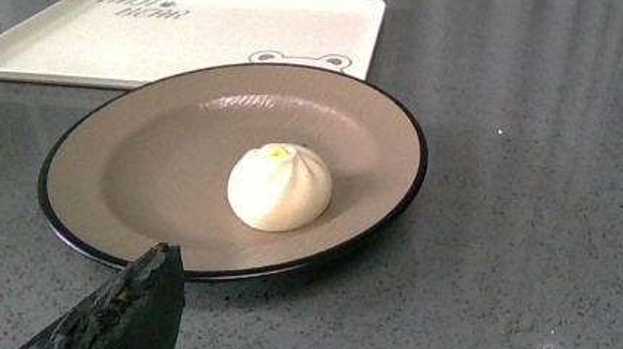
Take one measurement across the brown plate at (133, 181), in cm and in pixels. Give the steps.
Actual span ≈ 21.3 cm
Edge pixels: (40, 196), (426, 148)
Span in pixels = √((426 − 40)² + (196 − 148)²) = 389 px
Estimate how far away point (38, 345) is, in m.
0.072
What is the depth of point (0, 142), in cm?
44.0
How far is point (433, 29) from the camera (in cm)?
66.0
